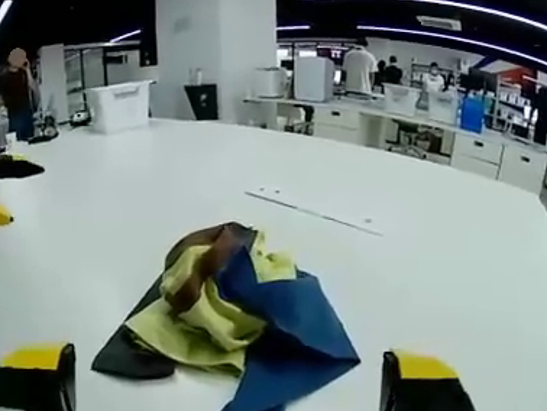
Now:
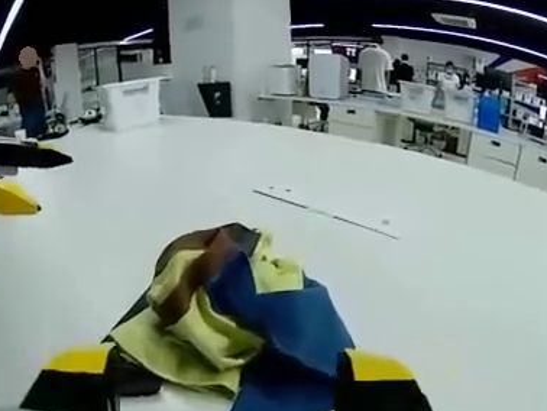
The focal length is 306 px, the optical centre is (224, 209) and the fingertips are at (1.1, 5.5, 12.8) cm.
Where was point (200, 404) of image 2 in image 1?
[210, 382]
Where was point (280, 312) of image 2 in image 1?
[278, 298]
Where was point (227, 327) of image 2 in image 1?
[233, 313]
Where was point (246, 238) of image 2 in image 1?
[245, 234]
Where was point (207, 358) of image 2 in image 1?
[217, 340]
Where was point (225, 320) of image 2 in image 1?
[231, 306]
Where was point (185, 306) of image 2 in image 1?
[197, 294]
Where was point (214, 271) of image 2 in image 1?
[221, 263]
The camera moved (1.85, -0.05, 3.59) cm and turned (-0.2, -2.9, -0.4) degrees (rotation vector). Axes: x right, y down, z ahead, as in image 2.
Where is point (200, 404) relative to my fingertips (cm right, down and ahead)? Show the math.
In image 1: (210, 382)
Lens distortion: too large to triangulate
Estimated depth ~ 20.2 cm
Right of the camera ~ -1.8 cm
Down from the camera ~ 15.2 cm
From the fingertips = (right, down, depth) - fingertips = (-1.8, 15.2, 20.2) - (1.1, 5.5, 12.8) = (-2.9, 9.7, 7.4) cm
If I closed now, would that point be between the fingertips? no
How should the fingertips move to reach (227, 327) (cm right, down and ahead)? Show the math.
In image 1: (233, 313)
Lens distortion: small
Without the rotation = (233, 313) rotated by (0.2, 2.9, 0.4) degrees = (248, 312)
Parallax in x = 248 - 227 = 21 px
Pixels from centre = 248 - 224 = 24 px
Depth = (focal length * move right - pixels from centre * move ahead) / parallax = (306 * 1.85 - 24 * 3.59) / 21 = (566.1 - 86.16) / 21 = 479.94 / 21 = 22.9 cm
Right of the camera ~ 0.3 cm
Down from the camera ~ 9.4 cm
From the fingertips = (right, down, depth) - fingertips = (0.3, 9.4, 22.9) - (1.1, 5.5, 12.8) = (-0.8, 3.9, 10.1) cm
If I closed now, would that point be between the fingertips? no
